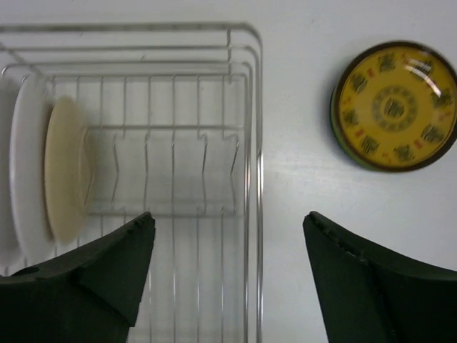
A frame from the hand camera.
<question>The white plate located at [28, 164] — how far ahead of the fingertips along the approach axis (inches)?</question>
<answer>around 2.8 inches</answer>
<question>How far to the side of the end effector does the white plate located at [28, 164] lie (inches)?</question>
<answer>left: 6.2 inches</answer>
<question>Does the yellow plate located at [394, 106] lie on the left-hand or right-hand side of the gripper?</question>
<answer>right</answer>
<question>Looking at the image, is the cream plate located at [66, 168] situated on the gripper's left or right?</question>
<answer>left</answer>
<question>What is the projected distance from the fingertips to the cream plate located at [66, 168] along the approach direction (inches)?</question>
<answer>around 3.7 inches</answer>
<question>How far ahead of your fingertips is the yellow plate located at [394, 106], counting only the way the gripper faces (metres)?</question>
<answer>around 0.195 metres</answer>
